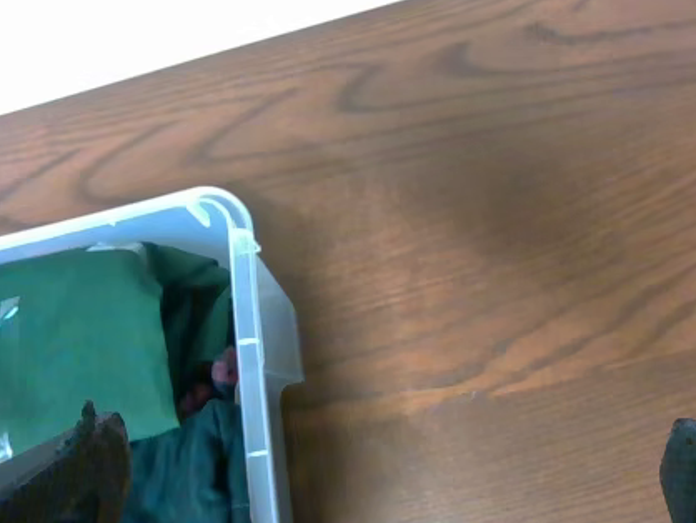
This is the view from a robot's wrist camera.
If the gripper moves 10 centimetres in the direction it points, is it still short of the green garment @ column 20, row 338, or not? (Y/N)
Y.
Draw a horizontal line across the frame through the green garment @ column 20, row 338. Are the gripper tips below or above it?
The gripper tips appear below the green garment @ column 20, row 338 in the frame.
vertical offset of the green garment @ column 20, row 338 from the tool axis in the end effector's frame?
The gripper should go 7.5 centimetres down.
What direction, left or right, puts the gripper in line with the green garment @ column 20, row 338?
The answer is left.
